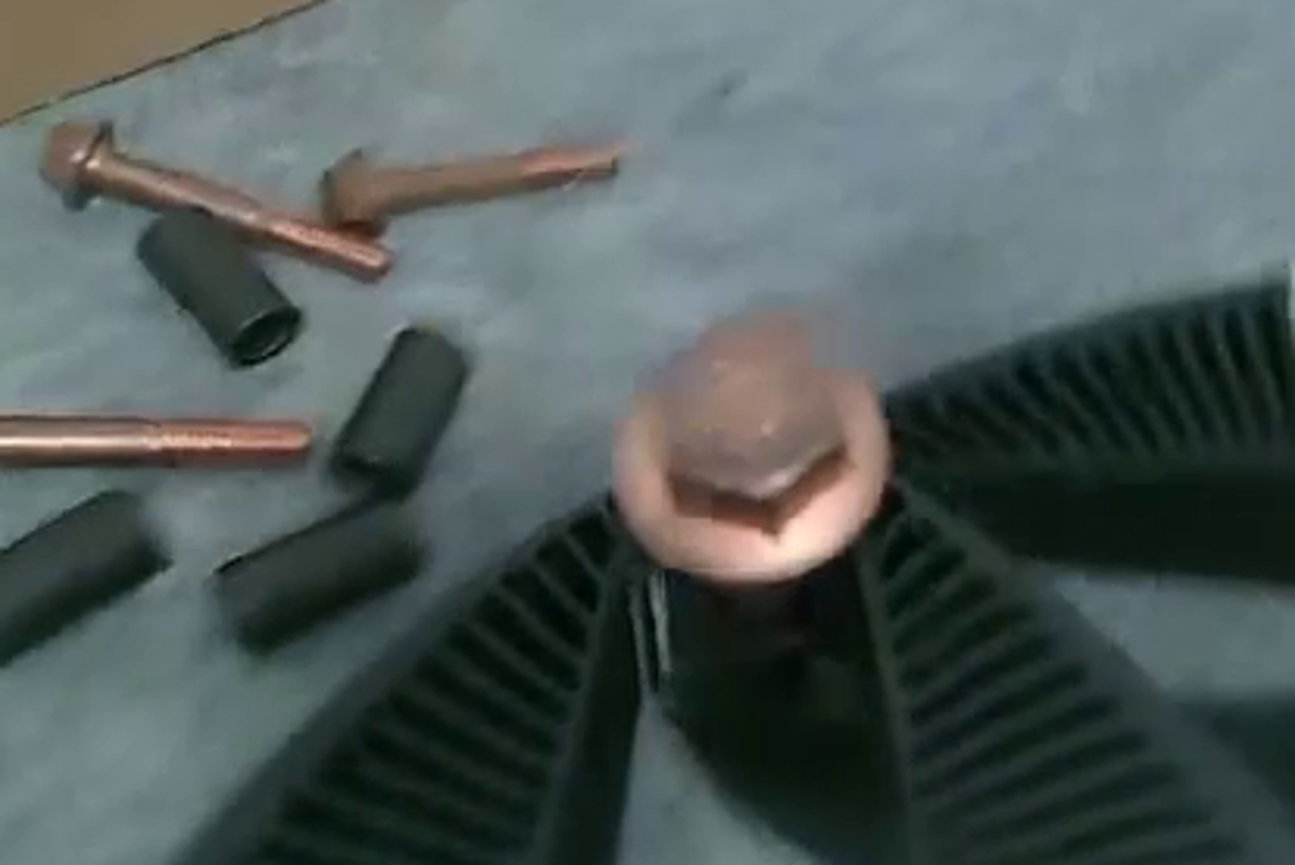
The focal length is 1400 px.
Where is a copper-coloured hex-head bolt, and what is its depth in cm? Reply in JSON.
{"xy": [753, 448], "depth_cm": 10.3}
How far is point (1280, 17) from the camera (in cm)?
52.6
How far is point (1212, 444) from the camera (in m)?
0.134
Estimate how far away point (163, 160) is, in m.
0.327
